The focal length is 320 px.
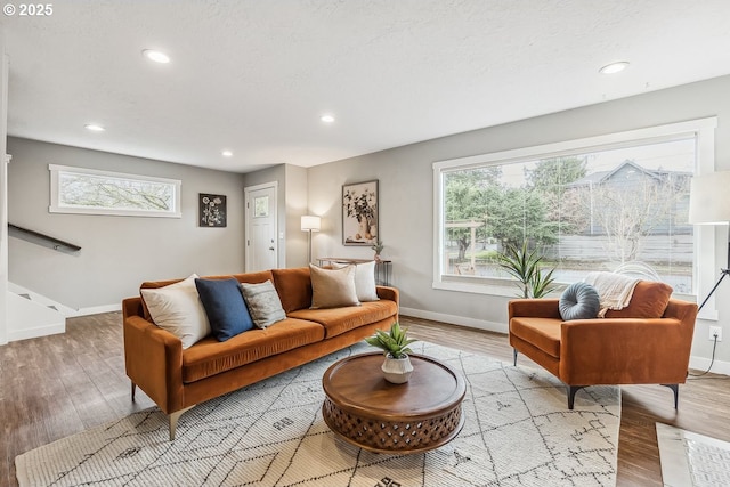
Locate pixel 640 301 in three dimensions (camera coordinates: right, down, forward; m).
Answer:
(2.00, 0.42, 2.34)

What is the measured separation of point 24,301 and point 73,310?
1096 mm

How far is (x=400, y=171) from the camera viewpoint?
15.7 feet

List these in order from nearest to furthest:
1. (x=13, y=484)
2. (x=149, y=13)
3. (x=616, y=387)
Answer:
(x=13, y=484)
(x=149, y=13)
(x=616, y=387)

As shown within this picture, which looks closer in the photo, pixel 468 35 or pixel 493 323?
pixel 468 35

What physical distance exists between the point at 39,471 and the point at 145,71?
2.69 m

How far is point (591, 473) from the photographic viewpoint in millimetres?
1581

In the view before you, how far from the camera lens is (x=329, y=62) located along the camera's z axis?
2.47 metres

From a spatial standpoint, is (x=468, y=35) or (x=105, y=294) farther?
(x=105, y=294)

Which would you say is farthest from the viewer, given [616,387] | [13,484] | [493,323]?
[493,323]

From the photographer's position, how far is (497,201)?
4.04 metres

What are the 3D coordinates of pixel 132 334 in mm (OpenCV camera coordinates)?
(-1530, 602, 2133)

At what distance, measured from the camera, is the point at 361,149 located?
196 inches

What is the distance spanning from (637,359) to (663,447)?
0.53m

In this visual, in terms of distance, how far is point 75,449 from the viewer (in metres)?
1.75

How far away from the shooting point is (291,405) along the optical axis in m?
2.22

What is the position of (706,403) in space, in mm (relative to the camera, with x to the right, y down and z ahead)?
(2376, 1111, 2250)

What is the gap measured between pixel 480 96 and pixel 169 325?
3211mm

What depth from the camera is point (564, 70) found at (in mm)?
2607

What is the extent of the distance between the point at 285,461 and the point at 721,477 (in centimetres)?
213

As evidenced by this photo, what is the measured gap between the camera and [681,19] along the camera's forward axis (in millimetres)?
2008

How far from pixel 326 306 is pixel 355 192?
2.61 metres

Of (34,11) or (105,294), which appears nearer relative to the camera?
(34,11)
